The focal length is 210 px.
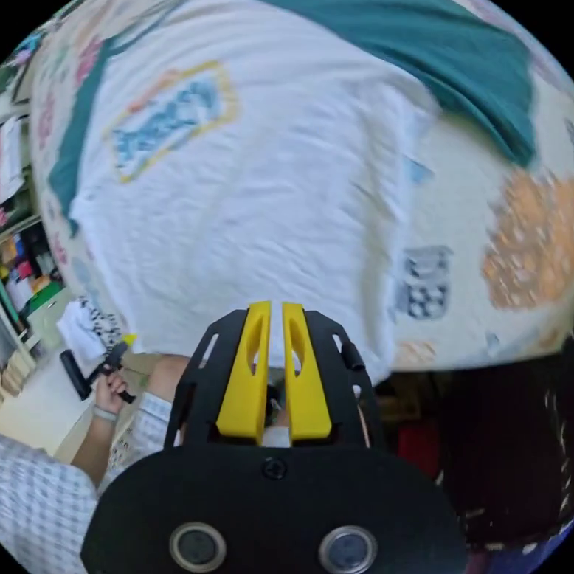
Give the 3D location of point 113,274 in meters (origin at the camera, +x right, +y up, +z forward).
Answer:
(-0.355, 0.036, 0.339)

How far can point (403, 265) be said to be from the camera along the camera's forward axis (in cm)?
18.8

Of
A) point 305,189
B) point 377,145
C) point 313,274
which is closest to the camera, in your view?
point 377,145

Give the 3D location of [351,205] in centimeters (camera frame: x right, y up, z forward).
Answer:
(5.8, 7.4, 17.7)

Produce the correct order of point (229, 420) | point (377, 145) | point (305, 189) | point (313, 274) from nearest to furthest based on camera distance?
point (229, 420)
point (377, 145)
point (305, 189)
point (313, 274)

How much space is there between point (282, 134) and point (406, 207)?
4.94 inches

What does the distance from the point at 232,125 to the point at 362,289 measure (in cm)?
21.2

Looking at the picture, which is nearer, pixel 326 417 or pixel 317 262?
pixel 326 417

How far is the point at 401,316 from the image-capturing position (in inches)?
8.33

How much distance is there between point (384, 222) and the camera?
0.575ft

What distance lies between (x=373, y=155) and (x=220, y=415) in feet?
0.661

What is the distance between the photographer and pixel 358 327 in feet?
0.776

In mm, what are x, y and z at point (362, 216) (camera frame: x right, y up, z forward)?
(69, 65, 179)

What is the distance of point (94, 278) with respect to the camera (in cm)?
38.3

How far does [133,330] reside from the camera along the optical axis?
408mm

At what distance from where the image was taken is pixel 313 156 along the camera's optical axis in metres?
0.165

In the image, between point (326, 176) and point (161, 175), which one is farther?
point (161, 175)

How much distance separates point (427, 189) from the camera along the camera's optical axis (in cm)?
14.7

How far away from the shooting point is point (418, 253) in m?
0.177

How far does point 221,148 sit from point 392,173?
162 mm

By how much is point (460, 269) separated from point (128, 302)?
0.548 metres

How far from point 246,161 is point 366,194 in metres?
0.116

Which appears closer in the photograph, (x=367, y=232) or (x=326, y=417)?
(x=326, y=417)
